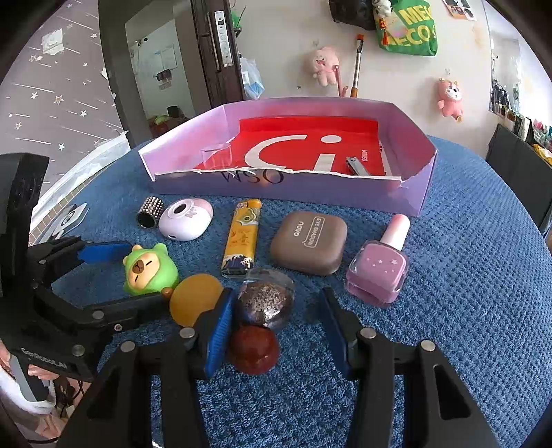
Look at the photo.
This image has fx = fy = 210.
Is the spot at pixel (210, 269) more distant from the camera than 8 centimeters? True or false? True.
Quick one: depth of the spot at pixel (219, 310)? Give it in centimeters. 9.0
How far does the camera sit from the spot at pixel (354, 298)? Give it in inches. 4.7
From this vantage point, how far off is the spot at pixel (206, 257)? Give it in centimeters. 15.9
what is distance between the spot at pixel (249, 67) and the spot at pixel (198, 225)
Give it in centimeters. 90.2
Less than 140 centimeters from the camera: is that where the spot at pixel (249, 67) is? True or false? True.
